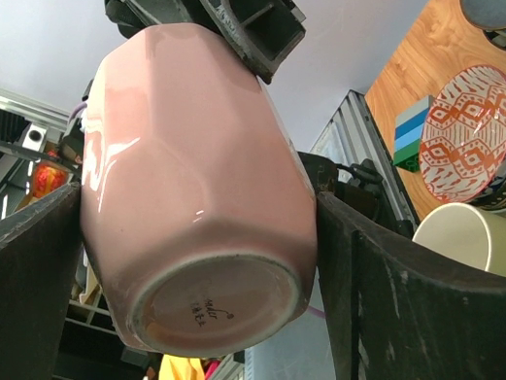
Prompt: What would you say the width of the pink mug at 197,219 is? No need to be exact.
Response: Something like 7 cm.

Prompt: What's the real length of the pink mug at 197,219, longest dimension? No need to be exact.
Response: It measures roughly 12 cm.

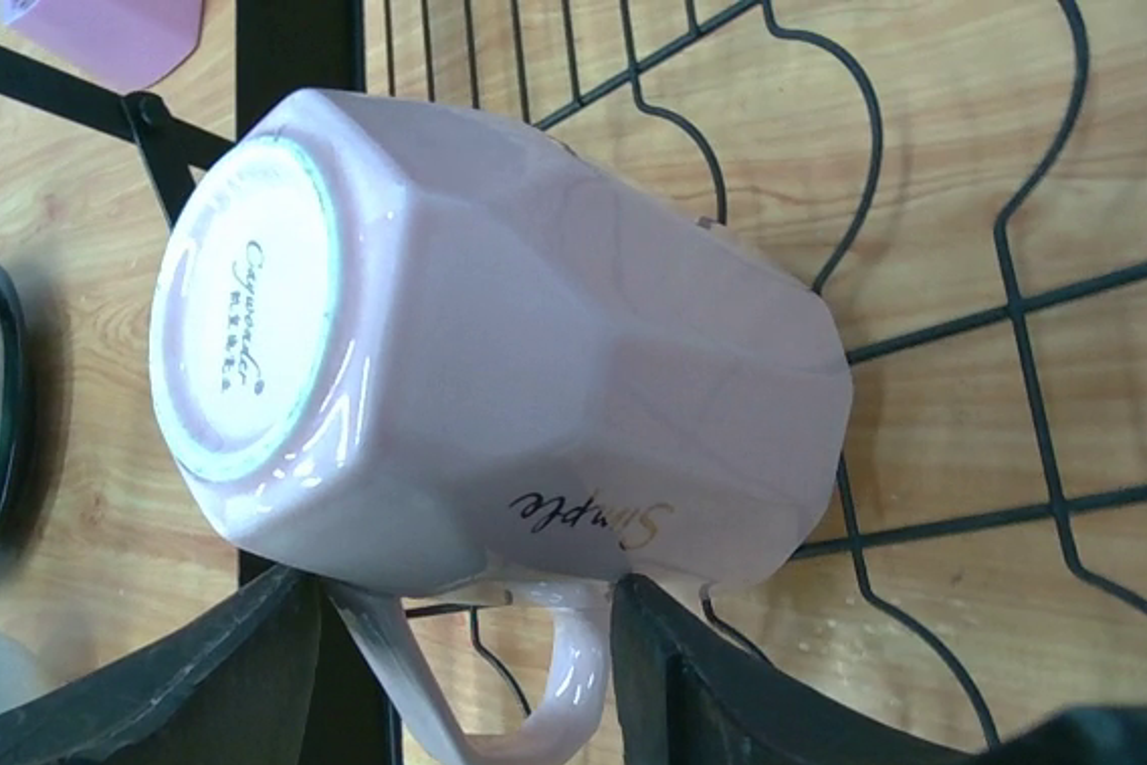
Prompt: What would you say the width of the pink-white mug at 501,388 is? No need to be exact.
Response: Something like 10 cm.

